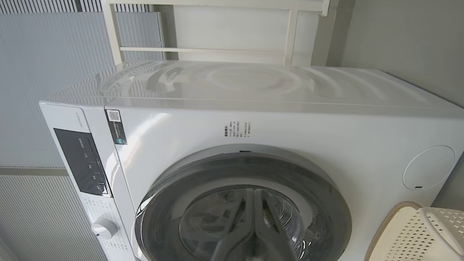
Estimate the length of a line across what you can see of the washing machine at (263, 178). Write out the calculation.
Actual size ≈ 77.6 cm
Opposite edges: (71, 178), (446, 178)
Size in pixels = 446 − 71 = 375 px
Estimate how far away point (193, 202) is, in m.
0.487
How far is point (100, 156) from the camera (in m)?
0.436
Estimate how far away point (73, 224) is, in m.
1.583
